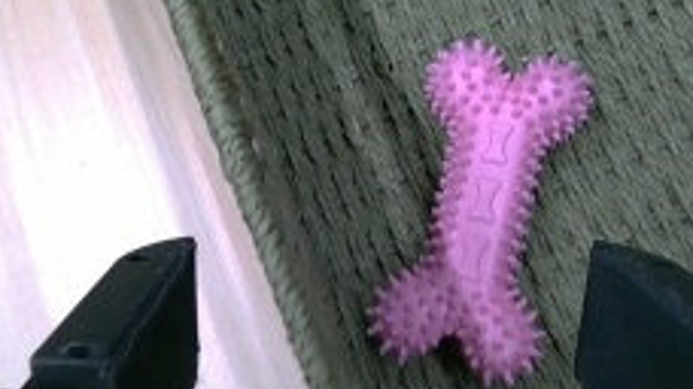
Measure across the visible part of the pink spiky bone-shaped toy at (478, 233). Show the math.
Physical size ≈ 9.5 cm
Opposite edges: (453, 335), (519, 72)
Size in pixels = √((519 − 453)² + (335 − 72)²) = 271 px
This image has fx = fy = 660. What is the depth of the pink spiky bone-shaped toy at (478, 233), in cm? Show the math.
Distance = focal length × physical size / size in pixels = 660 × 9.5 / 271 = 23.1 cm
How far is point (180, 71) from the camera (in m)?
0.28
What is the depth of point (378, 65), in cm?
26.7
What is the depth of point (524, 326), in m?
0.21
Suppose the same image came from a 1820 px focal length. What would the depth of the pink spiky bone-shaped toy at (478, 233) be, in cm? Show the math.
Distance = focal length × physical size / size in pixels = 1820 × 9.5 / 271 = 63.8 cm
